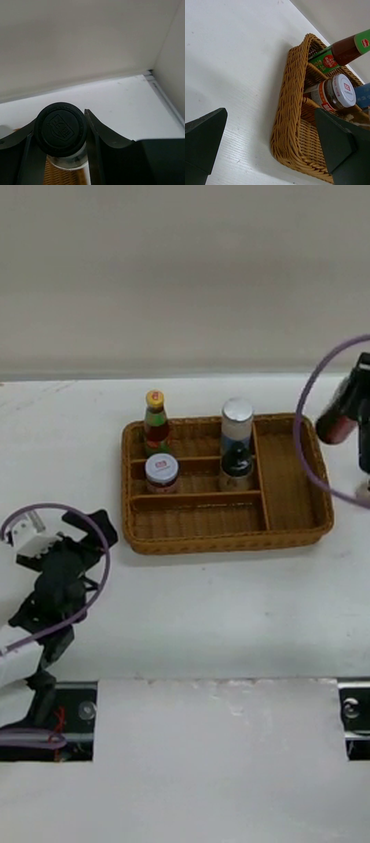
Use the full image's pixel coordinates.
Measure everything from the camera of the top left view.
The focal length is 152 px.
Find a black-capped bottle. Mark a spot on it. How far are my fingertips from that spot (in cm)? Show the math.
Where the fingertips would meet: at (67, 113), depth ~ 14.9 cm
Black-capped bottle: at (60, 128), depth ~ 9.2 cm
Forward = object depth - fingertip depth = 9.2 - 14.9 = -5.7 cm
Right of the fingertips ~ -0.2 cm
Down from the fingertips ~ 0.2 cm
Total distance = sqrt(forward**2 + right**2 + down**2) = sqrt((-5.7)**2 + (-0.2)**2 + 0.2**2) = 5.7 cm
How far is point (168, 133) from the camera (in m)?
0.468
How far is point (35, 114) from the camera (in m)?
0.562
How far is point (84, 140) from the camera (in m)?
0.091
